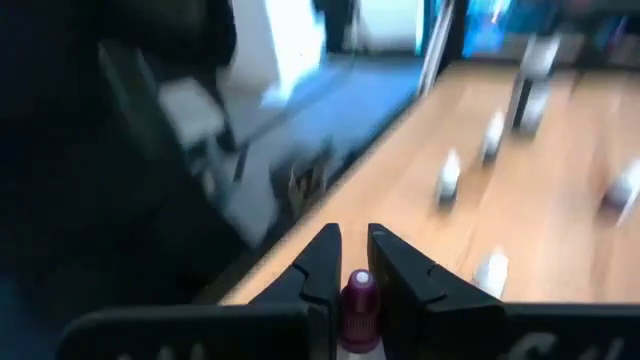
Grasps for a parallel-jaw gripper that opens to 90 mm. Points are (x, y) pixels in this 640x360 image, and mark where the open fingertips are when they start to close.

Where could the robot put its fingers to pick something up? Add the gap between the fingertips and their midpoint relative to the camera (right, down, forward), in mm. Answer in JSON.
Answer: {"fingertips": [[472, 153], [508, 159]], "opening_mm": 35, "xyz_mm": [176, -26, 347]}

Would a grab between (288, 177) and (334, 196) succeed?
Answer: Yes

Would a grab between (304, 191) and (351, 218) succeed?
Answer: No

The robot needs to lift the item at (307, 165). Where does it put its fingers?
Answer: [[267, 196], [333, 185]]

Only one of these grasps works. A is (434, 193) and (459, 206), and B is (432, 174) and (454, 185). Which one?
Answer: A

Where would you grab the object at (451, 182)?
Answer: [[431, 190], [465, 207]]

